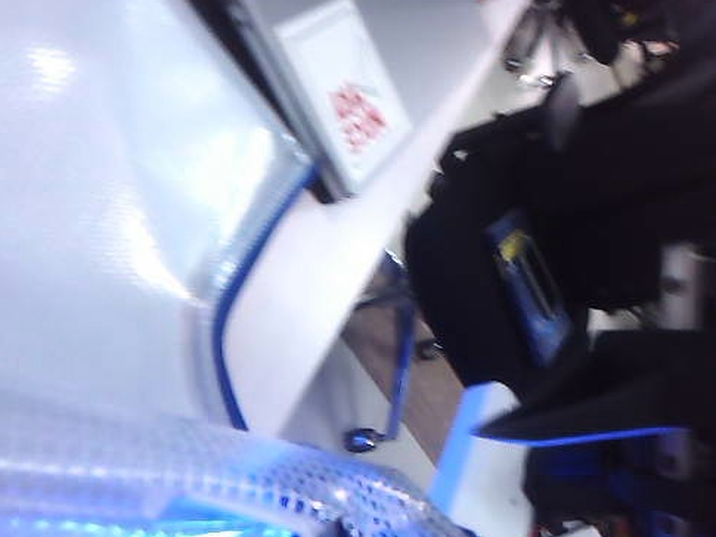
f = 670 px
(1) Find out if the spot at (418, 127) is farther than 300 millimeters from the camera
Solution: Yes
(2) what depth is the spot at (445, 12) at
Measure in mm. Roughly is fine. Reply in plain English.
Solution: 526 millimeters.
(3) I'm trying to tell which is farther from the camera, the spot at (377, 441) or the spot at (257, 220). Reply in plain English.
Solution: That would be the spot at (377, 441).
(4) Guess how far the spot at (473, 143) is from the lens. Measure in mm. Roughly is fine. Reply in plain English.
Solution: Approximately 1142 millimeters.
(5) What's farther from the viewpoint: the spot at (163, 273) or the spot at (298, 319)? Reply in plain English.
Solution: Probably the spot at (298, 319).
